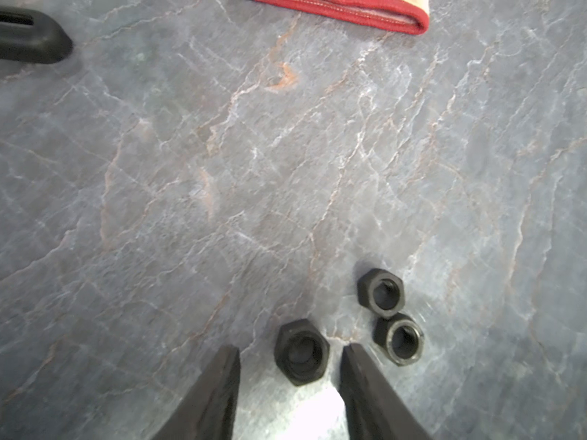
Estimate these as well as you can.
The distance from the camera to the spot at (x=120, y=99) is 12.5 cm.
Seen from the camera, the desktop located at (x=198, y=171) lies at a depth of 12.8 cm.
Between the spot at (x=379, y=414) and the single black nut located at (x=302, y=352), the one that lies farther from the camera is the single black nut located at (x=302, y=352).
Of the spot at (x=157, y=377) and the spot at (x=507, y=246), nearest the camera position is the spot at (x=157, y=377).
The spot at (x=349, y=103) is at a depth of 15.0 cm.
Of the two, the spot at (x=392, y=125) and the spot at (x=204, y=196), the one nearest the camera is the spot at (x=204, y=196).
